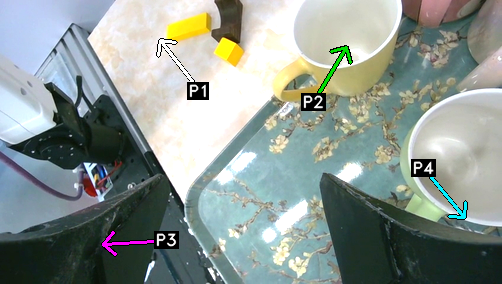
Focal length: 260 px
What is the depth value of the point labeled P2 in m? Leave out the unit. 0.274
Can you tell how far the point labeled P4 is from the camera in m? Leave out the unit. 0.148
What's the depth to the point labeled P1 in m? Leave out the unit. 0.424
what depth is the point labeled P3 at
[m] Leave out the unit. 0.082
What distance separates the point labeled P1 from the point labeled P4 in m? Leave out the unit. 0.446
